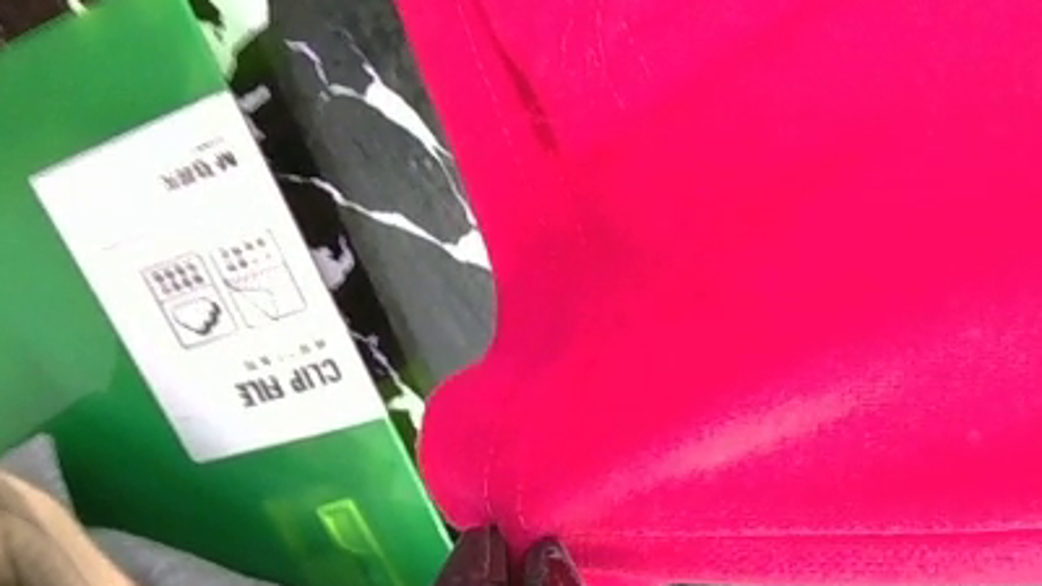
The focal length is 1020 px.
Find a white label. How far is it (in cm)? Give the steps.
Location: (173, 220)
Opposite edges: (130, 134), (280, 440)
Size in pixels = √((280 - 130)² + (440 - 134)²) = 341 px
True size ≈ 6.9 cm
Distance = focal length · true size / size in pixels = 1020 · 6.9 / 341 = 20.6 cm
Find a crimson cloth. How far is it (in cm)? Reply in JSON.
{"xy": [907, 136], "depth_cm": 14.7}
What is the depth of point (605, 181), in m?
0.161
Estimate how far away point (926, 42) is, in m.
0.147
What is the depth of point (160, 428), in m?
0.230
